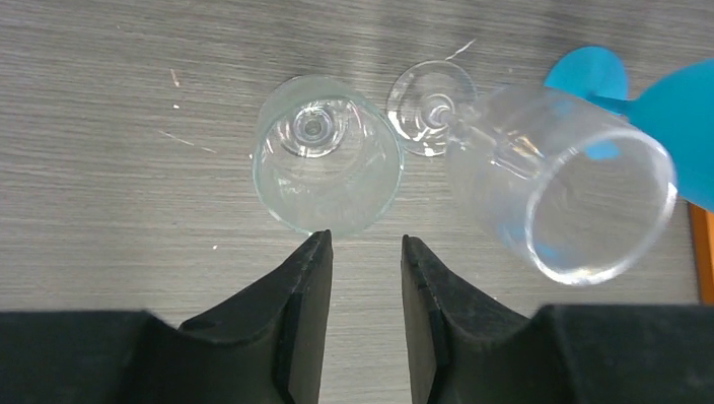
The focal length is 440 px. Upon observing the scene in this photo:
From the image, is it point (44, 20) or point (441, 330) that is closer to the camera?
point (441, 330)

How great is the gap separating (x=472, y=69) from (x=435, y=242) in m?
0.135

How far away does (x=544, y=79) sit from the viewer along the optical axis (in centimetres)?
31.3

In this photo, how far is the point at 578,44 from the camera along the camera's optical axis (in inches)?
12.12

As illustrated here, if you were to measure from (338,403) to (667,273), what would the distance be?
13.20 inches

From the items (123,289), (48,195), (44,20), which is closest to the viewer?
(44,20)

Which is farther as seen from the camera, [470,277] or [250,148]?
[470,277]

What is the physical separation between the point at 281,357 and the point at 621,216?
14.7 centimetres

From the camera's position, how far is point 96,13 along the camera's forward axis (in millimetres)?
251

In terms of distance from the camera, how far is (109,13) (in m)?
0.252

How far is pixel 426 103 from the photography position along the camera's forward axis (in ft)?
0.996

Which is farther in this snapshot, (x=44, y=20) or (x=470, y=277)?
(x=470, y=277)

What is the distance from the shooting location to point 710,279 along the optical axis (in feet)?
1.320

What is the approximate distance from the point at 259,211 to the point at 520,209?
210 millimetres

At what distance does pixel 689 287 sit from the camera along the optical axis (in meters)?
0.423

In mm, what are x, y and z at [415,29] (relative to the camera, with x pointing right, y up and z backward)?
(39, 114, -284)

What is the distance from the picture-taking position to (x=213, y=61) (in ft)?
0.889

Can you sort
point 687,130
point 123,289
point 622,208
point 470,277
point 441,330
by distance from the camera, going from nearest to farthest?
point 441,330
point 622,208
point 687,130
point 123,289
point 470,277

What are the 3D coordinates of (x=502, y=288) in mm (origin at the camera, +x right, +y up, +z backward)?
(127, -76, -380)

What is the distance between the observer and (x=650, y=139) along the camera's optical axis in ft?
0.457

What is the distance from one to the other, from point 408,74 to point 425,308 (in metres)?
0.237

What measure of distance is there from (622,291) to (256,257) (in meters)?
0.339

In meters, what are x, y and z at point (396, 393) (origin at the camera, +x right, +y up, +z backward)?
(0.036, -0.175, -0.404)
